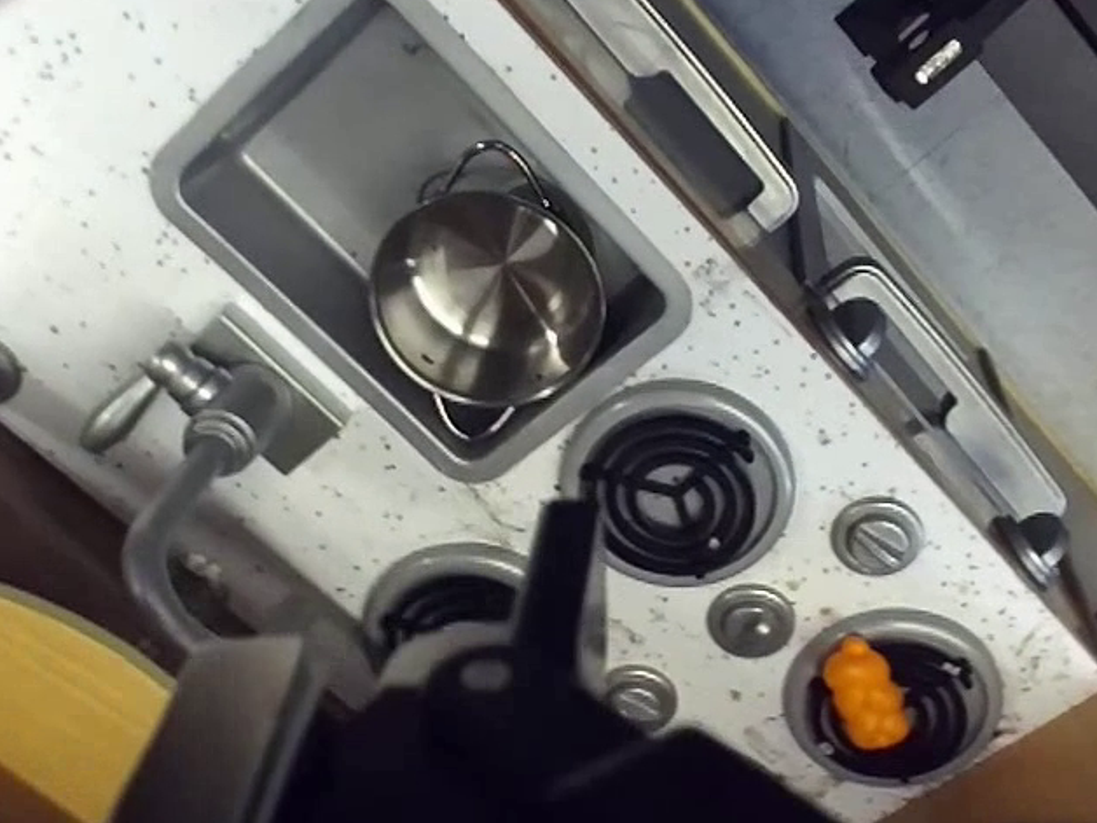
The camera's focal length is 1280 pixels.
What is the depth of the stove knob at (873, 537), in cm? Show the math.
Physical size: about 5.3 cm
Endpoints: (832, 537), (923, 537)
Size in the image = 923 - 832 = 91 px
Depth = focal length * physical size / size in the image = 1280 * 5.3 / 91 = 74.5 cm
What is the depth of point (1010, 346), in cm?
136.3
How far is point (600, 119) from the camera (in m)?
0.665
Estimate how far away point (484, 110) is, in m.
0.699
